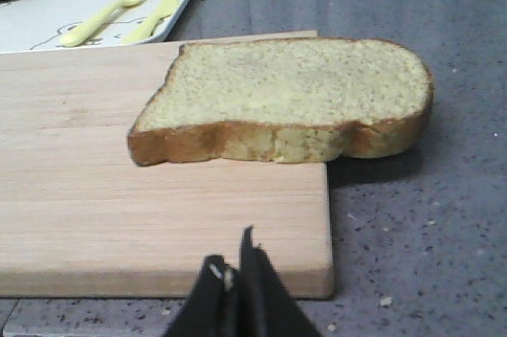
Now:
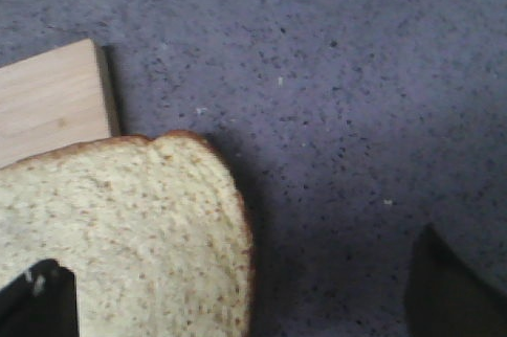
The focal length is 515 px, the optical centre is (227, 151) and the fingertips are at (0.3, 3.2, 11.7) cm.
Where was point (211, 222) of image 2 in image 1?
[398, 71]
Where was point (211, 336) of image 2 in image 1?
[389, 108]
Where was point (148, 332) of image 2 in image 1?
[337, 99]
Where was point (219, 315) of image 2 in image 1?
[397, 101]
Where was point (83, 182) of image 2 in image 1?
[304, 49]
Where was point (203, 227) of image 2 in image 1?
[392, 71]
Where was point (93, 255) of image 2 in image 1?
[303, 71]
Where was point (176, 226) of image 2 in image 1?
[370, 68]
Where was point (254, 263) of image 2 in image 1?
[431, 88]
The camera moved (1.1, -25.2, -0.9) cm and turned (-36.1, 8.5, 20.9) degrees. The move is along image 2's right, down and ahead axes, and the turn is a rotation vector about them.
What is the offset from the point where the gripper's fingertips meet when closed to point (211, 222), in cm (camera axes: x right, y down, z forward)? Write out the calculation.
Same point in image 1: (398, 71)
Lens distortion: small
Without the rotation = (398, 71) rotated by (36.1, -8.5, -20.9) degrees = (240, -417)
Shift in y = -417 - 222 = -639 px
Pixels from centre = -417 - 151 = -568 px
Depth = (focal length · move down - pixels from centre · move ahead) / shift = (515 · (-25.2) - (-568) · (-0.9)) / (-639) = (-12978 - 511.2) / (-639) = -13489.2 / (-639) = 21.1 cm
Right of the camera = (x - centre x) · depth / focal length = (211 - 227) · 21.1 / 515 = -0.7 cm
Down from the camera = (y - centre y) · depth / focal length = (222 - 151) · 21.1 / 515 = 2.9 cm
Offset = (right, down, depth) - fingertips = (-0.7, 2.9, 21.1) - (0.3, 3.2, 11.7) = (-1.0, -0.3, 9.4) cm
Would the fingertips close on that exact spot? no
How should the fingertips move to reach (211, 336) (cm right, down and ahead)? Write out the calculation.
Same point in image 1: (389, 108)
Lens distortion: small
Without the rotation = (389, 108) rotated by (36.1, -8.5, -20.9) degrees = (242, -344)
Shift in y = -344 - 336 = -680 px
Pixels from centre = -344 - 151 = -495 px
Depth = (focal length · move down - pixels from centre · move ahead) / shift = (515 · (-25.2) - (-495) · (-0.9)) / (-680) = (-12978 - 445.5) / (-680) = -13423.5 / (-680) = 19.7 cm
Right of the camera = (x - centre x) · depth / focal length = (211 - 227) · 19.7 / 515 = -0.6 cm
Down from the camera = (y - centre y) · depth / focal length = (336 - 151) · 19.7 / 515 = 7.1 cm
Offset = (right, down, depth) - fingertips = (-0.6, 7.1, 19.7) - (0.3, 3.2, 11.7) = (-0.9, 3.9, 8.0) cm
Would the fingertips close on that exact spot? no
